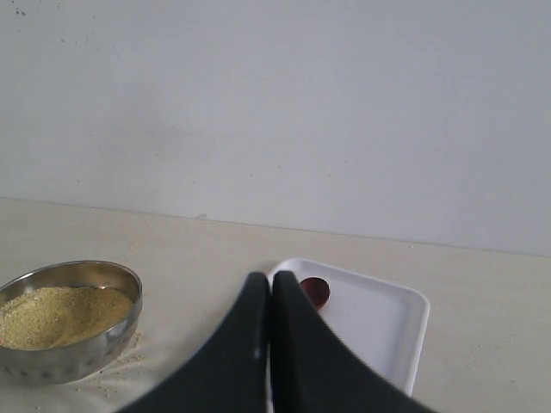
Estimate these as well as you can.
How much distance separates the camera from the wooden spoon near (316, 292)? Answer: 51.7 cm
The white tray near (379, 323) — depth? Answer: 48.0 cm
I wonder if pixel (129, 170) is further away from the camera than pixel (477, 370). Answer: yes
